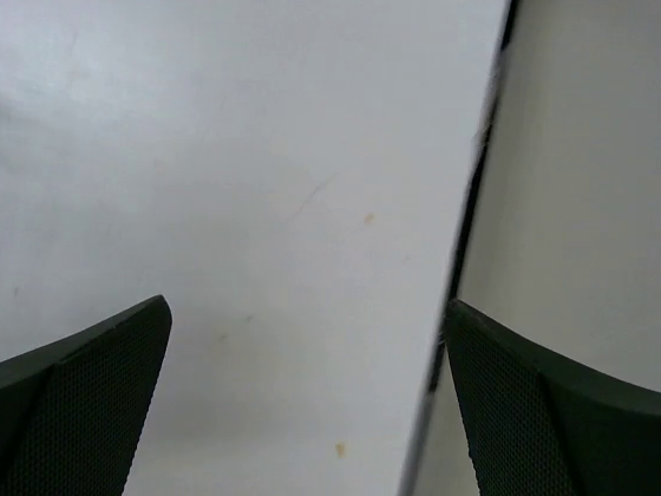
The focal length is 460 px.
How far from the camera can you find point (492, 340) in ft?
0.353

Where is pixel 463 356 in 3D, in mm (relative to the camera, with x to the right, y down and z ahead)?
(37, 30, 130)

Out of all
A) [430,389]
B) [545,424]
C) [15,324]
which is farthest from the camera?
[430,389]

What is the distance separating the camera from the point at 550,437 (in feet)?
0.263

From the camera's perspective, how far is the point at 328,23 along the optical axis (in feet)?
1.087

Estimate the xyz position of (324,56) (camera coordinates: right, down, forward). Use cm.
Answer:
(-0.5, -13.7, 33.3)

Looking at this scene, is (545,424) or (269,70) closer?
(545,424)

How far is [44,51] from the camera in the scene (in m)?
0.256

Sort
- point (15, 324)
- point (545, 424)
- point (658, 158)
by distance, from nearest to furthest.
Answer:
point (545, 424) < point (15, 324) < point (658, 158)

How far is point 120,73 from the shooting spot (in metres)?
0.275

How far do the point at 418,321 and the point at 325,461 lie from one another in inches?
5.48

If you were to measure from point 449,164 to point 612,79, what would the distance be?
0.134m

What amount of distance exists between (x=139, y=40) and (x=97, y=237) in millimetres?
122

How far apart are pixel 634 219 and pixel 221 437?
0.332 m

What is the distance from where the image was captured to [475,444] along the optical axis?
119 mm

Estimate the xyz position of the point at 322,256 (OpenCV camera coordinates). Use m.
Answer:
(-0.006, 0.007, 0.351)

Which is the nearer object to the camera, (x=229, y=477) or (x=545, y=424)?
(x=545, y=424)

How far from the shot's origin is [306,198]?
13.36 inches

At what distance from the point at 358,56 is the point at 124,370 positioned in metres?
0.297

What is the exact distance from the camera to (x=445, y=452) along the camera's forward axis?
435 millimetres

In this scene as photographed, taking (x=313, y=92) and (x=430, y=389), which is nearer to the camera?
(x=313, y=92)

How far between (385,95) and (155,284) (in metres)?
0.220

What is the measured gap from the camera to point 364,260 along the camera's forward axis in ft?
1.208
